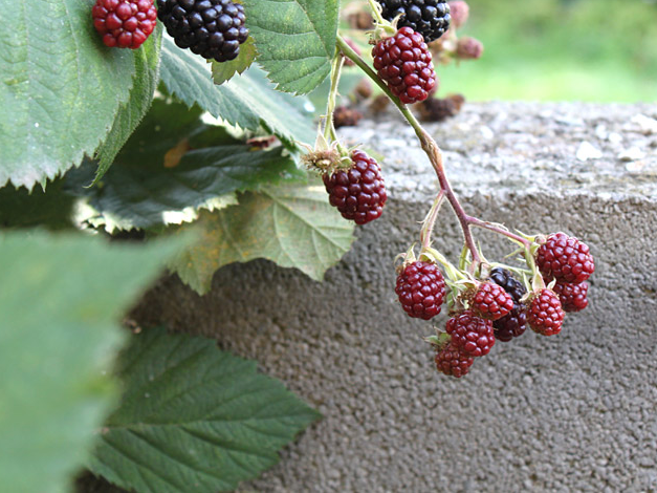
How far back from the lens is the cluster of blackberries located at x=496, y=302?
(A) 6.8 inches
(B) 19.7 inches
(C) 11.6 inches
C
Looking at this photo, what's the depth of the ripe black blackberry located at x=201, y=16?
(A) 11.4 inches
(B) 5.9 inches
A
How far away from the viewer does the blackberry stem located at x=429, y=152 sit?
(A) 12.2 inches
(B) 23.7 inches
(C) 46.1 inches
A
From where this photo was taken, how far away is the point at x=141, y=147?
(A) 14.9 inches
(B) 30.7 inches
A
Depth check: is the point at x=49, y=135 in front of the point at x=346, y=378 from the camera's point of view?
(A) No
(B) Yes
B
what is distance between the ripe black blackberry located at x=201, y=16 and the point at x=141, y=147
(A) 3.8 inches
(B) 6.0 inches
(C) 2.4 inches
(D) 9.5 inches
A
